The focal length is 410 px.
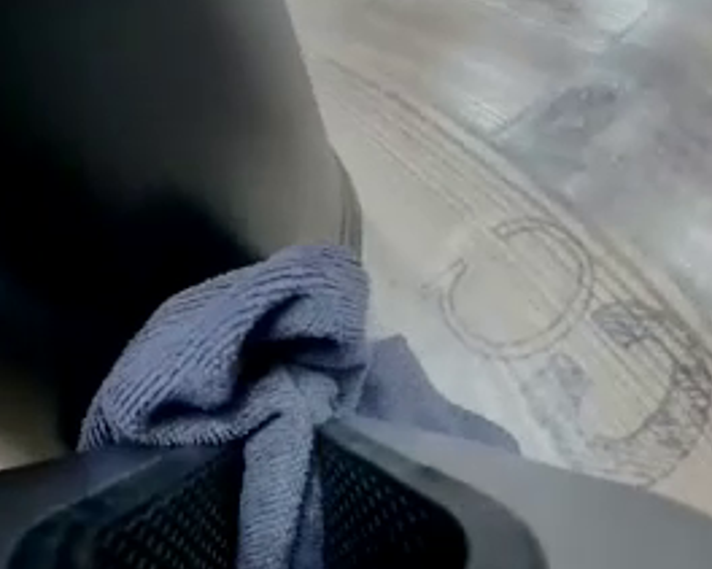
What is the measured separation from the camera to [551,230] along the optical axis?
0.542ft

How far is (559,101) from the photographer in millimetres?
195

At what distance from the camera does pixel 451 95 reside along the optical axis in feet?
0.688

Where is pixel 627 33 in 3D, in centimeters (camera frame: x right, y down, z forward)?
(17.7, -14.8, 21.1)

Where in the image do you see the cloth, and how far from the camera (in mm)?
[238,343], 98 mm

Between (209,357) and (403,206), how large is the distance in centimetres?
11.7

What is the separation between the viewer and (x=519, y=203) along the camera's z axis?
0.568 feet

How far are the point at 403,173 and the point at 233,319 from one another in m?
0.124

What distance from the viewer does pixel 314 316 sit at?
0.105 metres

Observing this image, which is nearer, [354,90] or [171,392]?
[171,392]

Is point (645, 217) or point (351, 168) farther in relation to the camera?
point (351, 168)

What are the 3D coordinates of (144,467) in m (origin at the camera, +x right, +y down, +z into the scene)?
(-0.042, 0.039, 0.075)

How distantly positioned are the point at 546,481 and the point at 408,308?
0.093 m

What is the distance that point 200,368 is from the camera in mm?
95

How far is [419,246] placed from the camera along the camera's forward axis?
173 mm

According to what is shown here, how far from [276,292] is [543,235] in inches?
4.66

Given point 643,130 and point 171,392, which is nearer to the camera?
point 171,392

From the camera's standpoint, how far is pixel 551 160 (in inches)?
7.08
